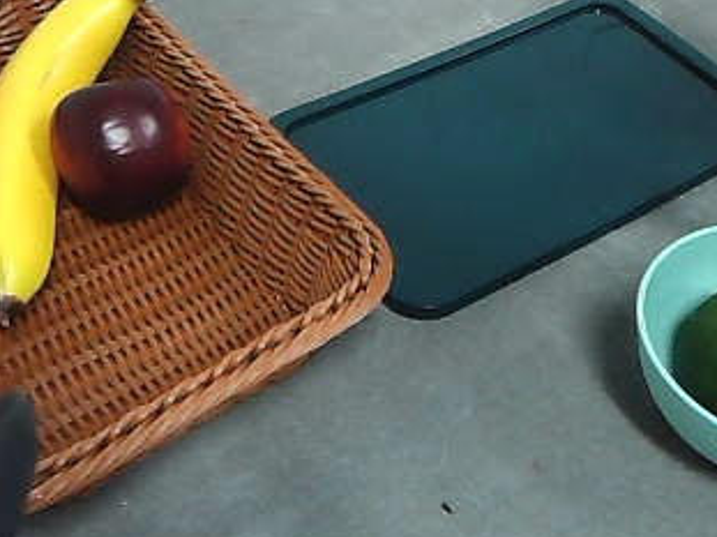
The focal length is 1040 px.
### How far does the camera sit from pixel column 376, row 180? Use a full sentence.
Pixel column 376, row 180 has a depth from the camera of 55 cm.

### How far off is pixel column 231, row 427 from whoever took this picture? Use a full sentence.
Pixel column 231, row 427 lies at roughly 46 cm from the camera.

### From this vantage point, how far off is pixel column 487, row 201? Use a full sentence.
The range from the camera to pixel column 487, row 201 is 54 cm.

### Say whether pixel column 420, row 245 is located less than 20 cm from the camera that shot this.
no

